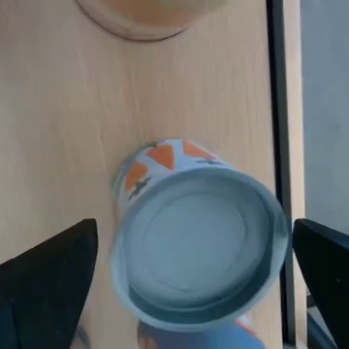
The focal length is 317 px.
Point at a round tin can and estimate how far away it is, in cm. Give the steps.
Pixel: (197, 242)
Endpoints: (113, 241), (285, 248)
Apparent size = √((285 - 113)² + (248 - 241)²) = 172 px
True size ≈ 6.7 cm
Distance = focal length · true size / apparent size = 317 · 6.7 / 172 = 12.3 cm
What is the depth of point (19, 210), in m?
0.161
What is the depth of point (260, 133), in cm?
17.2
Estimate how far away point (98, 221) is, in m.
0.170
